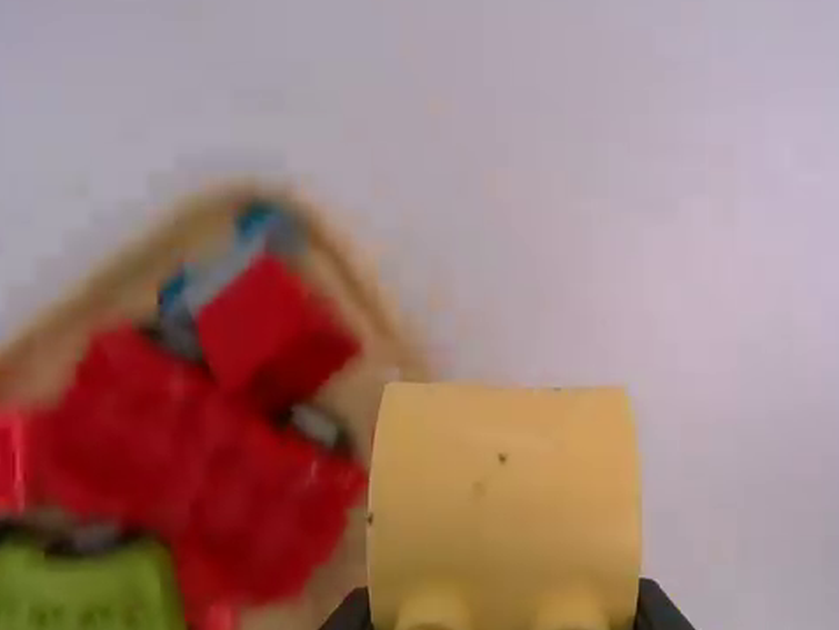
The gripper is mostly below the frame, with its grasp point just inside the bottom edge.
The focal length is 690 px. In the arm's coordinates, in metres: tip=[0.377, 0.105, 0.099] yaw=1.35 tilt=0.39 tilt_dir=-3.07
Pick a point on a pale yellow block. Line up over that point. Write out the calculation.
Pale yellow block: at (505, 527)
Spot straight below the gripper: (502, 623)
Error right in the image ≈ 0.002 m
Error up in the image ≈ 0.018 m
Image right, in the arm's axes = (cos(yaw), sin(yaw)) = (cos(1.35), sin(1.35)) = (0.219, 0.976)
Image up, in the arm's axes = (-sin(yaw), cos(yaw)) = (-0.976, 0.219)
Move = error right × image right + error up × image up = 0.002 × (0.219, 0.976) + 0.018 × (-0.976, 0.219) = (-0.017, 0.006) m
New position = tip + move = (0.377, 0.105) + (-0.017, 0.006) = (0.360, 0.111) m
Length of the move = √((-0.017)² + 0.006²) = 0.018 m
Lined up already (within 0.02 m)? 0.018 < 0.02, so yes
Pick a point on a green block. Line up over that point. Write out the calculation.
Green block: at (106, 627)
Spot straight below the gripper: (502, 623)
Error right in the image ≈ -0.131 m
Error up in the image ≈ -0.050 m
Image right, in the arm's axes = (cos(yaw), sin(yaw)) = (cos(1.35), sin(1.35)) = (0.219, 0.976)
Image up, in the arm's axes = (-sin(yaw), cos(yaw)) = (-0.976, 0.219)
Move = error right × image right + error up × image up = -0.131 × (0.219, 0.976) + (-0.050) × (-0.976, 0.219) = (0.020, -0.139) m
New position = tip + move = (0.377, 0.105) + (0.020, -0.139) = (0.397, -0.034) m
Length of the move = √(0.020² + (-0.139)²) = 0.140 m
Lined up already (within 0.02 m)? 0.140 ≥ 0.02, so no
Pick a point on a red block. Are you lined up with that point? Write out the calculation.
Red block: at (275, 342)
Spot straight below the gripper: (502, 623)
Error right in the image ≈ -0.075 m
Error up in the image ≈ 0.036 m
Image right, in the arm's axes = (cos(yaw), sin(yaw)) = (cos(1.35), sin(1.35)) = (0.219, 0.976)
Image up, in the arm's axes = (-sin(yaw), cos(yaw)) = (-0.976, 0.219)
Move = error right × image right + error up × image up = -0.075 × (0.219, 0.976) + 0.036 × (-0.976, 0.219) = (-0.052, -0.065) m
New position = tip + move = (0.377, 0.105) + (-0.052, -0.065) = (0.325, 0.040) m
Length of the move = √((-0.052)² + (-0.065)²) = 0.083 m
Lined up (within 0.02 m)? 0.083 ≥ 0.02, so no
